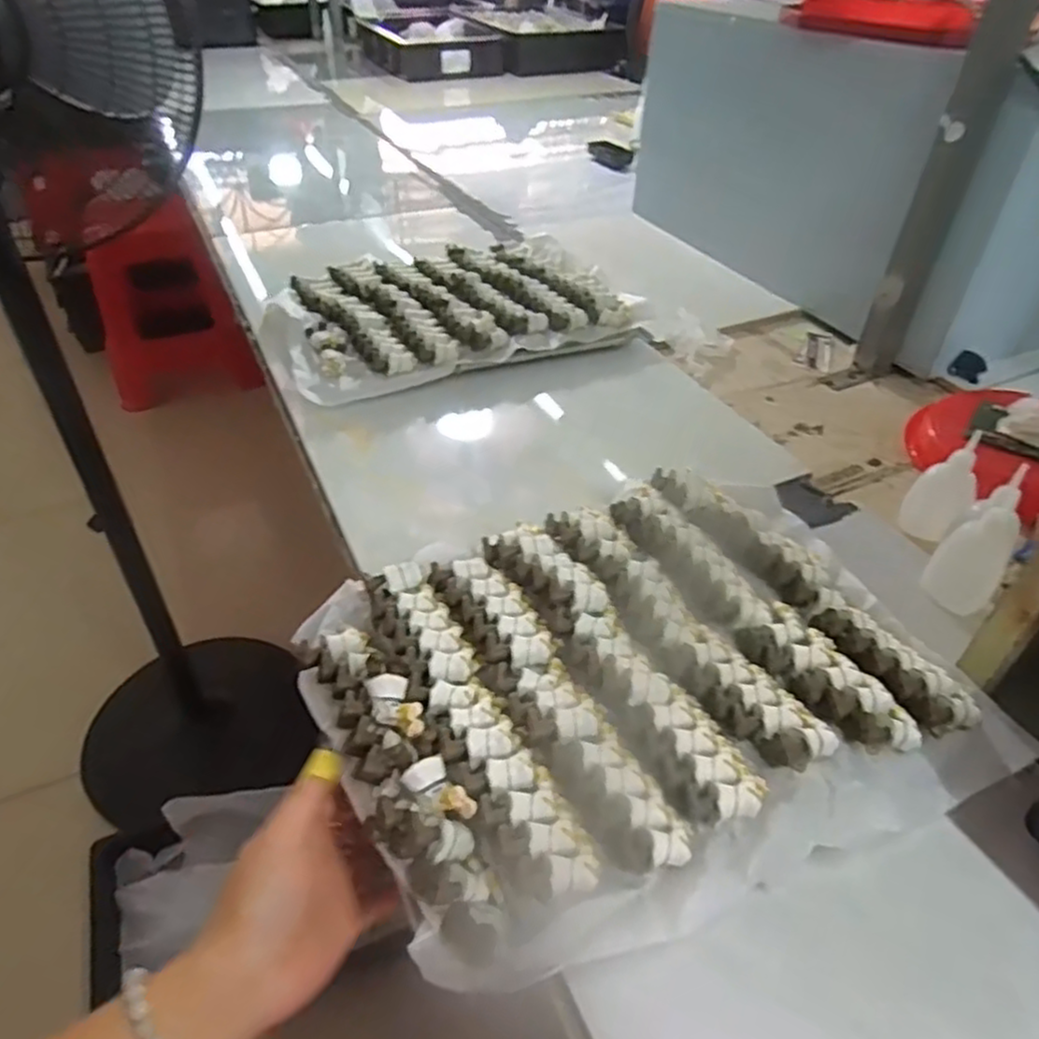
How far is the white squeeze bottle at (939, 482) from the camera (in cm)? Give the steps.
Opposite edges: (979, 439), (896, 522)
Physical size: about 9.0 cm
Size in the image = sqrt((979 - 896)^2 + (522 - 439)^2) = 117 px
Focal length: about 720 px
Distance from the camera = focal length * physical size / size in the image = 720 * 9.0 / 117 = 55.4 cm
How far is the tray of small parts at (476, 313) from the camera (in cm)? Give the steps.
Opposite edges: (293, 377), (643, 301)
Physical size: about 39.9 cm
Size in the image = sqrt((643 - 293)^2 + (377 - 301)^2) = 358 px
Distance from the camera = focal length * physical size / size in the image = 720 * 39.9 / 358 = 80.2 cm
